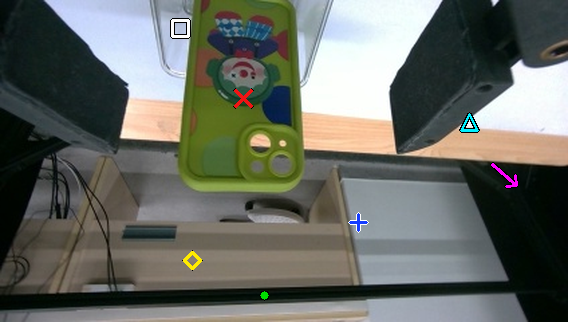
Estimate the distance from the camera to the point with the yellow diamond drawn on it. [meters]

~1.21 m

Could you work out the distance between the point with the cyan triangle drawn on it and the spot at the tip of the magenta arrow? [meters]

~1.25 m

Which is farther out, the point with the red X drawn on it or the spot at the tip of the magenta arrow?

the spot at the tip of the magenta arrow

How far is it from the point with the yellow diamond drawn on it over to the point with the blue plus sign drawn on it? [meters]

~0.80 m

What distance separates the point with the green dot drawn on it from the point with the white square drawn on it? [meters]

~0.84 m

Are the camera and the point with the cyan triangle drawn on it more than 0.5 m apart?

no

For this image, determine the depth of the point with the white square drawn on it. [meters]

~0.21 m

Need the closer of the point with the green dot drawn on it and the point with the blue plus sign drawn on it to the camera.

the point with the green dot drawn on it

